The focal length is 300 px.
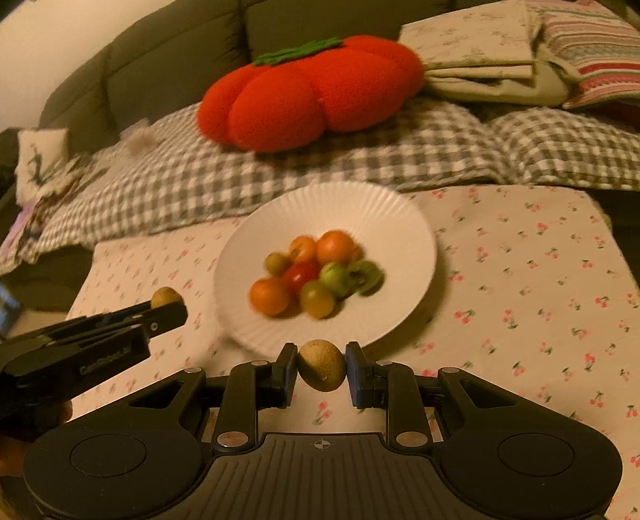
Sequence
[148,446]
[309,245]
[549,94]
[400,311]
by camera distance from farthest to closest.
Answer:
1. [549,94]
2. [309,245]
3. [400,311]
4. [148,446]

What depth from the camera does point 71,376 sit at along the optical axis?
96 mm

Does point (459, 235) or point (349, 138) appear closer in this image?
point (459, 235)

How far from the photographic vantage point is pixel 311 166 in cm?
39.3

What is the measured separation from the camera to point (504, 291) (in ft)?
0.817

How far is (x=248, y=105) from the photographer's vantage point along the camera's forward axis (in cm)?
34.8

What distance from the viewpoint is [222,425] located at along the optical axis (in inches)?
2.35

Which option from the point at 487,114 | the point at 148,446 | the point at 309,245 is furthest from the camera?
the point at 487,114

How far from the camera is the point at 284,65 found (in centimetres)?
36.4

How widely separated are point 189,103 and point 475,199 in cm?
86.7

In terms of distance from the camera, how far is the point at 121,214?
460mm

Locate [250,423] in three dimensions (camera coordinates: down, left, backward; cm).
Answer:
(3.7, 1.6, -6.1)

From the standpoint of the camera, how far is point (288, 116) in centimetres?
34.1

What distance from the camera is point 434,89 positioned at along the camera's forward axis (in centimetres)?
45.5

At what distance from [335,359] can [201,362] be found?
0.698 feet

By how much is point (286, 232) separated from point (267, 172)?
0.113m

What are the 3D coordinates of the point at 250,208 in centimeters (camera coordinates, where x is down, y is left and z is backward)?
(-7.1, 9.4, -40.4)

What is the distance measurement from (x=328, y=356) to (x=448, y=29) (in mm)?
662

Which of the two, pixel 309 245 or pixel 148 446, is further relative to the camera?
pixel 309 245

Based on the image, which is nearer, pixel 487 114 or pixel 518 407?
pixel 518 407

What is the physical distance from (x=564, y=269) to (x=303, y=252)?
274 millimetres

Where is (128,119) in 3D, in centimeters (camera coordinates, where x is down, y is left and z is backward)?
(-51.9, 69.3, -86.5)

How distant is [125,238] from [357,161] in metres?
0.414
